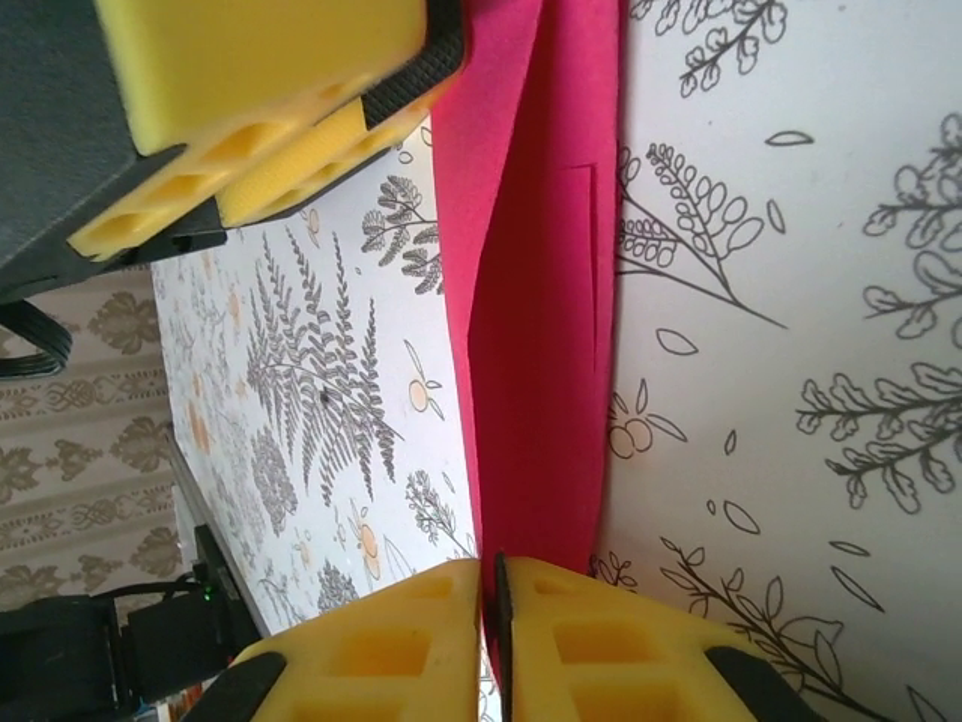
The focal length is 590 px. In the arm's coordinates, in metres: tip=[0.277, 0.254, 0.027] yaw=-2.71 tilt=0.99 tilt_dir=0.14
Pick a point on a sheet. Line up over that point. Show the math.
Sheet: at (541, 301)
Where the gripper would land: (570, 552)
Offset right in the picture ≈ -0.001 m
Offset up in the picture ≈ 0.043 m
Picture right, in the arm's axes = (cos(yaw), sin(yaw)) = (cos(-2.71), sin(-2.71)) = (-0.908, -0.418)
Picture up, in the arm's axes = (-sin(yaw), cos(yaw)) = (0.418, -0.908)
Move = offset right · picture right + offset up · picture up = -0.001 · (-0.908, -0.418) + 0.043 · (0.418, -0.908) = (0.019, -0.039) m
Goal = tip + move = (0.277, 0.254) + (0.019, -0.039) = (0.296, 0.215) m
Distance to move = √(0.019² + (-0.039)²) = 0.043 m
Lined up already (within 0.02 m)? 0.043 ≥ 0.02, so no
